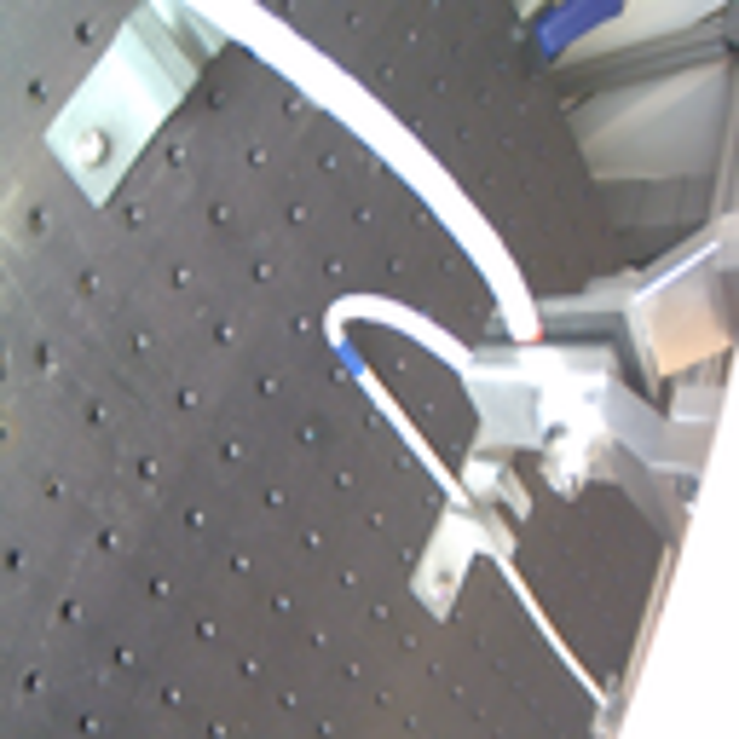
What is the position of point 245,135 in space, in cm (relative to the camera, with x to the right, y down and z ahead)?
(-4.8, -7.1, 23.6)

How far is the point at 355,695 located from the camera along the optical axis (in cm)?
27.7

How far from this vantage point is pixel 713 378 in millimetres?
545

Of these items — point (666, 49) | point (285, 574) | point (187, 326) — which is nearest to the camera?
point (187, 326)

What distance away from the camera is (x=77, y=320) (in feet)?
0.651

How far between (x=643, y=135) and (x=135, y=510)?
128.2cm

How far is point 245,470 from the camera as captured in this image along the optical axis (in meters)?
0.240

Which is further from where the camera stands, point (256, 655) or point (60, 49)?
point (256, 655)

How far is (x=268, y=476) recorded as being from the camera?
247mm

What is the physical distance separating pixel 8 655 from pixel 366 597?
0.160 meters

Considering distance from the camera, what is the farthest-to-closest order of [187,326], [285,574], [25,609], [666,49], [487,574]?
[666,49] > [487,574] > [285,574] > [187,326] > [25,609]

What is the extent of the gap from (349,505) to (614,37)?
1.071m

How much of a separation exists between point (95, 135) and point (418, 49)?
0.168 metres

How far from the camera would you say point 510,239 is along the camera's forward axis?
0.336 meters

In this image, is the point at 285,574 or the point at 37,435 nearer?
the point at 37,435

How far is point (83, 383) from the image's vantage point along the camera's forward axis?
20.0cm

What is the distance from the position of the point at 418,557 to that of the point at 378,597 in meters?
0.028

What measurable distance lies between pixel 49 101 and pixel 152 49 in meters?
0.042

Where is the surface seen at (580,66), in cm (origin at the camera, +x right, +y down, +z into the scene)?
(44.3, -46.5, 113.5)

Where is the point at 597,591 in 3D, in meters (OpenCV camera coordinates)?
(0.169, 0.122, 0.408)

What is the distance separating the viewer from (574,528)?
0.384 m

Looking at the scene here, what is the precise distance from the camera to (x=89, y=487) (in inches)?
7.95

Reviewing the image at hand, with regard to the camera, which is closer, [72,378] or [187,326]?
[72,378]
